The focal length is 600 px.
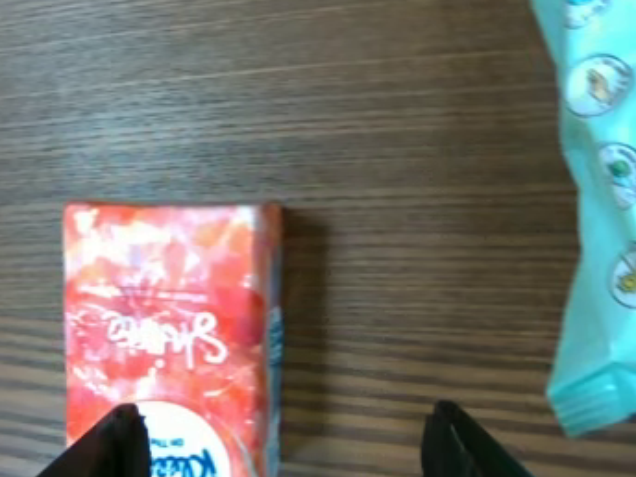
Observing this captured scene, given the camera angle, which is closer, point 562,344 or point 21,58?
point 562,344

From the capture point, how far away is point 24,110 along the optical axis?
180 millimetres

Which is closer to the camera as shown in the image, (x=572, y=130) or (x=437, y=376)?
(x=572, y=130)

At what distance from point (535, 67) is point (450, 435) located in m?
0.101

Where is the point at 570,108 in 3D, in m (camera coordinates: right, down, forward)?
(0.050, -0.026, 0.121)

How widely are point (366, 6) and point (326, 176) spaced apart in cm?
4.6

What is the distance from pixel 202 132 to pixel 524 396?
11.0 centimetres

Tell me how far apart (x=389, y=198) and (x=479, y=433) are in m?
0.082

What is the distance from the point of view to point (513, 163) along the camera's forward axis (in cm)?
15.0

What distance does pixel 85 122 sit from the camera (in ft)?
0.576

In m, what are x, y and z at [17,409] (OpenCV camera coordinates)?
(-0.095, 0.054, 0.186)

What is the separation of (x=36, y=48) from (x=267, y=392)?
12.6cm

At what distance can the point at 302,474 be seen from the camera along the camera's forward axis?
0.166m

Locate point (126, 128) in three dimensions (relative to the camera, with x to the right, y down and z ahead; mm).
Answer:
(-56, -32, 173)

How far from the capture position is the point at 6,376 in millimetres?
186

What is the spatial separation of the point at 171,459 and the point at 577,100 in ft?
0.395

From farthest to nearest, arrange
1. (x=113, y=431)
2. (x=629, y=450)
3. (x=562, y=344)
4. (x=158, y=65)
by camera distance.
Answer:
(x=158, y=65), (x=629, y=450), (x=562, y=344), (x=113, y=431)

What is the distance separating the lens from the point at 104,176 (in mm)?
175

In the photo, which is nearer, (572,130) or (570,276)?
(572,130)

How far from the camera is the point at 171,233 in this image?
139mm

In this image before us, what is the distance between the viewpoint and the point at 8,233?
18.3cm

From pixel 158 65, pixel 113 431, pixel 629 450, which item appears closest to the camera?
pixel 113 431

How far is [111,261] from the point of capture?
142 mm
